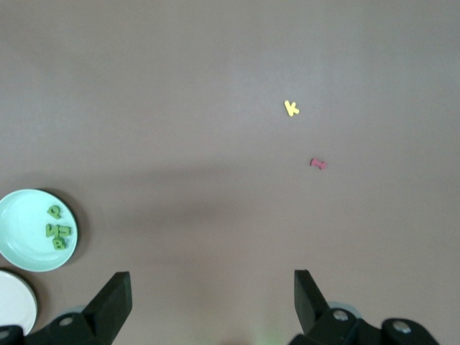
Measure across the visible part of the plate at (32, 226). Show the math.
Real size: about 19.7 cm
Opposite edges: (38, 190), (38, 271)
Size in the image = 271 - 190 = 81 px
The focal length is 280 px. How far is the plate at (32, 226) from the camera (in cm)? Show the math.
Distance from the camera = focal length * real size / size in the image = 280 * 19.7 / 81 = 68.1 cm
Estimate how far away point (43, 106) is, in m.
0.614
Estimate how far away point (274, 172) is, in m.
0.626
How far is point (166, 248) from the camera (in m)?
0.663
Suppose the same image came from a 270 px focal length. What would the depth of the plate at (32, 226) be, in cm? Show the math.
Distance from the camera = focal length * real size / size in the image = 270 * 19.7 / 81 = 65.7 cm
